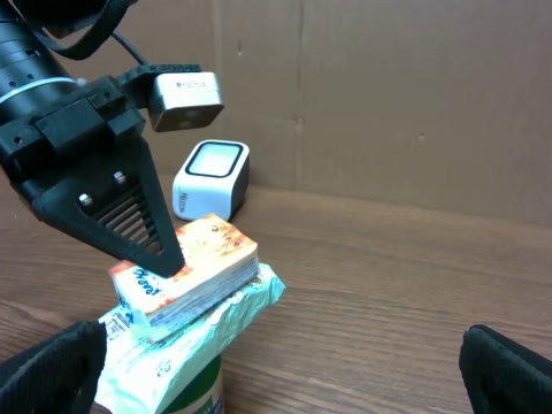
Looking at the spot at pixel 35,43 and the spot at pixel 59,309, the one further back is the spot at pixel 59,309.
The extra depth of the spot at pixel 382,54 over the spot at pixel 106,199 is 32 cm.
The picture puts the spot at pixel 208,142 at a depth of 59 cm.
Measured from the camera, the spot at pixel 431,63 is 51 cm away.
The spot at pixel 93,369 appears at a camera distance of 9 cm.
